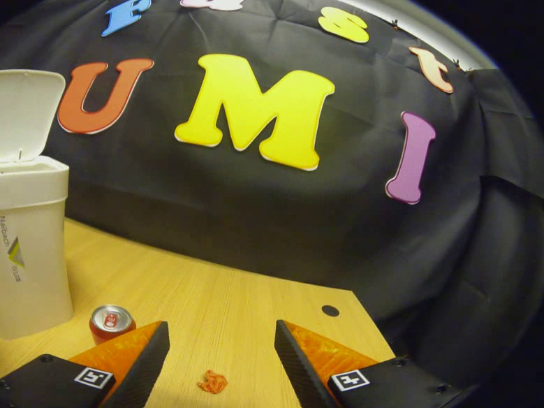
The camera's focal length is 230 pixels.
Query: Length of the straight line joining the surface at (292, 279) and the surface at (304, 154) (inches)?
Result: Approximately 15.4 inches.
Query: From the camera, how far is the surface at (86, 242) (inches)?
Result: Approximately 17.6 inches.
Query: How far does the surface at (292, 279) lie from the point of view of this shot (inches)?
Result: Approximately 24.1 inches.
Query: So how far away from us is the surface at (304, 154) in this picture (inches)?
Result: Approximately 20.8 inches.
